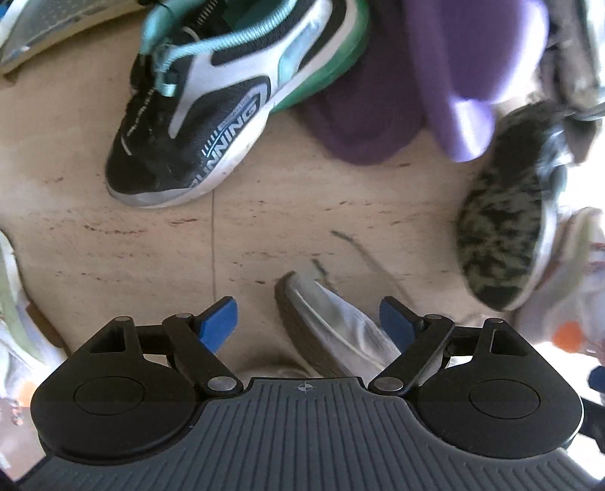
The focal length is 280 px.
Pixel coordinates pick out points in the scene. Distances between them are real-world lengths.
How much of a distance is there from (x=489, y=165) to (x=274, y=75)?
0.794 feet

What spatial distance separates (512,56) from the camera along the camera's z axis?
10.3cm

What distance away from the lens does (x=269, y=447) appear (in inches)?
1.64

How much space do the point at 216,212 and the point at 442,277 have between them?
0.227 meters

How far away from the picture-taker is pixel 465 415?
0.148 ft

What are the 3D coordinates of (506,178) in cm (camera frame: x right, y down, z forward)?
(19.0, -5.8, 21.7)

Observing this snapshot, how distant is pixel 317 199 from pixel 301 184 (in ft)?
0.063

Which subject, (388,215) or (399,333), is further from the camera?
(388,215)

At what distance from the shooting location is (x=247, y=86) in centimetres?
13.7

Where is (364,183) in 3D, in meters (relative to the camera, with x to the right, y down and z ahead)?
(0.052, -0.050, 0.252)

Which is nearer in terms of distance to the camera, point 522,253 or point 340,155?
point 522,253

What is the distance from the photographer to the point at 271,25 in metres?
0.107

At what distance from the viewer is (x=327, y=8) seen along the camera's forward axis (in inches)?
4.50

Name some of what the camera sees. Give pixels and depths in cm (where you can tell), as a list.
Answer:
- white shoe [340, 332]
- teal-laced sneaker [212, 113]: 14.8 cm
- purple slide [473, 76]: 12.0 cm

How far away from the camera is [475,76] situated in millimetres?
119

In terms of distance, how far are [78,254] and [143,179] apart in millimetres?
143

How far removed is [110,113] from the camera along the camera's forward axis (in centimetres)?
22.6
